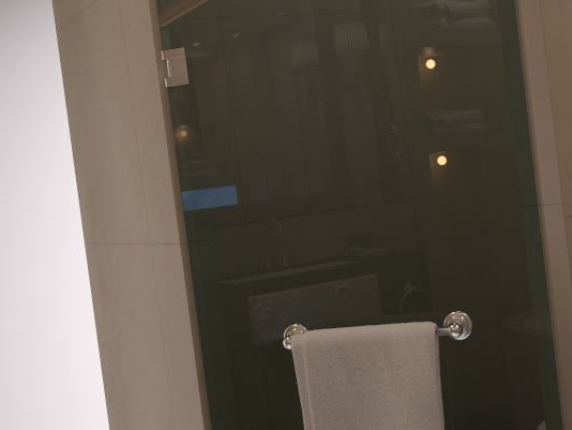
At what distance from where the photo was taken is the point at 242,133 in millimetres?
5548

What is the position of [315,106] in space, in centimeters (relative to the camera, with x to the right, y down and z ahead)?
(17, -62, 547)

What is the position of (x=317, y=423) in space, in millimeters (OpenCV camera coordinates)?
(67, 438, 1998)

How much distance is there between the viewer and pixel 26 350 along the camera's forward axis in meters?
4.70

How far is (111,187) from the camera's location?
2555 mm

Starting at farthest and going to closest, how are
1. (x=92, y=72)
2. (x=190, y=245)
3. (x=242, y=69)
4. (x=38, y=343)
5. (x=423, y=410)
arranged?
(x=242, y=69) > (x=190, y=245) > (x=38, y=343) > (x=92, y=72) > (x=423, y=410)

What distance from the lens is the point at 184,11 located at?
533 cm

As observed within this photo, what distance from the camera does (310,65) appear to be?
551 centimetres

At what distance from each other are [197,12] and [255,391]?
2.25m

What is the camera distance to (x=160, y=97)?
7.05 feet

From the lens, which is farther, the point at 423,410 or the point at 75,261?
the point at 75,261

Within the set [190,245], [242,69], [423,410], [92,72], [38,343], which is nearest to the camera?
[423,410]

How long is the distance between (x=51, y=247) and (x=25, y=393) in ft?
2.38

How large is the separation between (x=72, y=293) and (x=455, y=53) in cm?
247

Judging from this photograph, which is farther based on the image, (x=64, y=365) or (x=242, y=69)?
(x=242, y=69)

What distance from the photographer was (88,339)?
15.9 feet

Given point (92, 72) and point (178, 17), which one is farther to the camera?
point (178, 17)

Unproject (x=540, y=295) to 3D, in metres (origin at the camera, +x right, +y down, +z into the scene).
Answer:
(1.16, 0.37, 4.30)

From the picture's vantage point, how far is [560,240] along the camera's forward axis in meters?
1.87

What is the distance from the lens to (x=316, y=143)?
5.45 meters

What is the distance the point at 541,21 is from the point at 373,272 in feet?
11.4

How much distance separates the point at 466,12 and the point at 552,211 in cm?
367

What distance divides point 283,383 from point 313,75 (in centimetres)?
176
